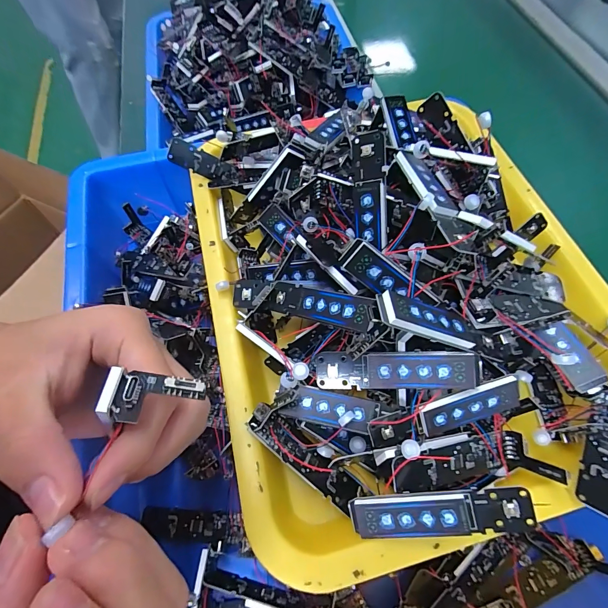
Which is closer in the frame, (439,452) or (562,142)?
(439,452)

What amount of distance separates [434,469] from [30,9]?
139.4 cm

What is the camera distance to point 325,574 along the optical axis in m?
0.157

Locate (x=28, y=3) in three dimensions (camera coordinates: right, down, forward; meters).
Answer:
(-0.725, -0.788, 0.914)

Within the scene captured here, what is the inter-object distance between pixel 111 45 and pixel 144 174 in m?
0.995

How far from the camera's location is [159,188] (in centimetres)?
32.5

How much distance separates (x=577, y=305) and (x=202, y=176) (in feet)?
0.995

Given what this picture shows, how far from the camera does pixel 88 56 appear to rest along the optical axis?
985mm

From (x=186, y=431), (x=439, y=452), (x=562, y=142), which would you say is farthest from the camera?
(x=562, y=142)

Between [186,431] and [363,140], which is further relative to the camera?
[363,140]

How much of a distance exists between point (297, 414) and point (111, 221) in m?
0.269

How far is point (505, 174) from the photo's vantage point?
0.286m

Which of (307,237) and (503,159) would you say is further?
(503,159)

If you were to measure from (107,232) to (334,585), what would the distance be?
0.334 m

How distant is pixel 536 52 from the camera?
23.03 inches

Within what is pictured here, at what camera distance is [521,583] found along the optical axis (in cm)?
21.6

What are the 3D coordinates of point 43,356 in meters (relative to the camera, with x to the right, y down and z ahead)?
(-0.107, 0.022, 0.142)

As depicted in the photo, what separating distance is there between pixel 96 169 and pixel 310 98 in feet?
0.780

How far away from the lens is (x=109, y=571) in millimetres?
101

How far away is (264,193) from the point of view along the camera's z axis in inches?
10.23

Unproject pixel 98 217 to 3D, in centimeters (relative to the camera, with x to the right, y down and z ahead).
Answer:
(-19.2, -8.1, 32.5)

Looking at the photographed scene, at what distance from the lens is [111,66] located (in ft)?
3.315

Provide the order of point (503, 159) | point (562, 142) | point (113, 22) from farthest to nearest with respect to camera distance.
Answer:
point (113, 22) → point (562, 142) → point (503, 159)
